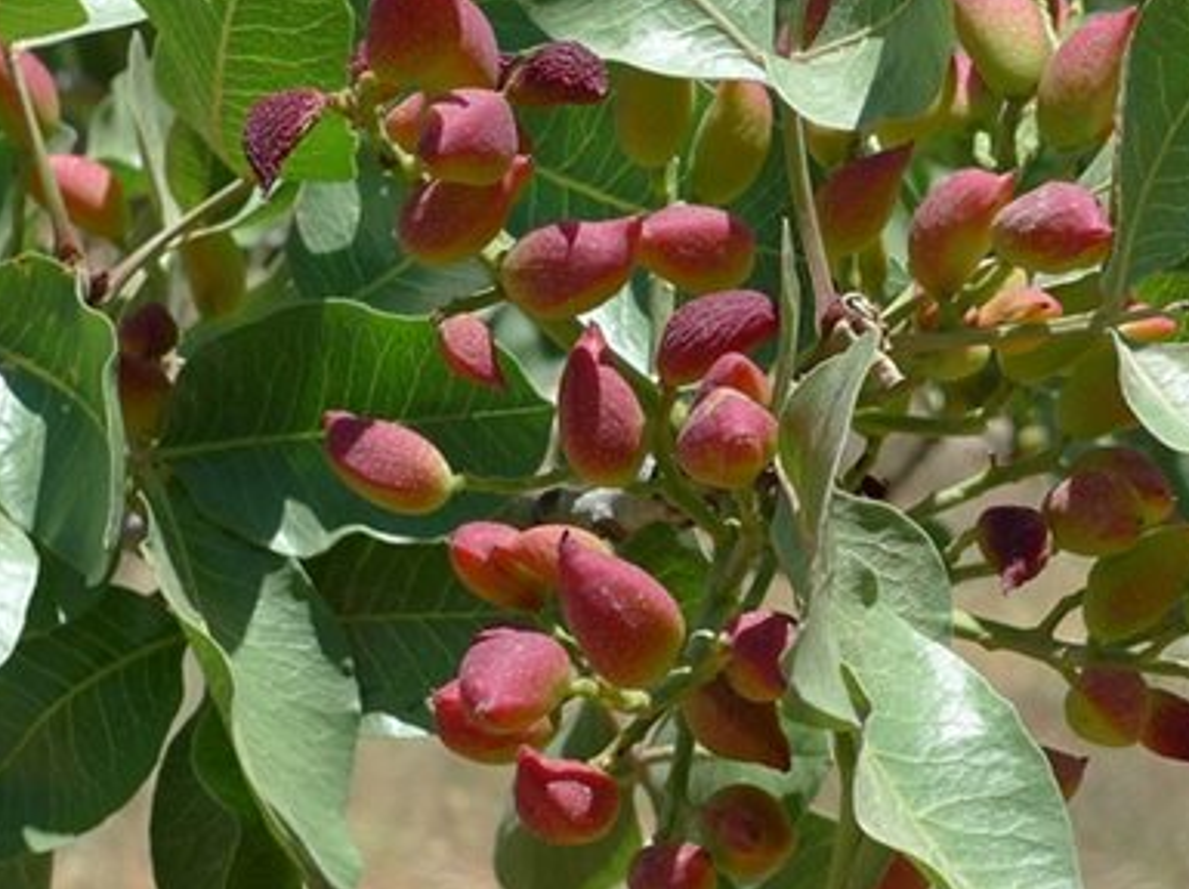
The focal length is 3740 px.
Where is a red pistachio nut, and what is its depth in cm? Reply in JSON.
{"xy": [619, 615], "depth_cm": 49.4}
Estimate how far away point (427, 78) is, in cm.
49.9
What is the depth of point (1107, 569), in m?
0.524
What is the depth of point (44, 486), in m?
0.526
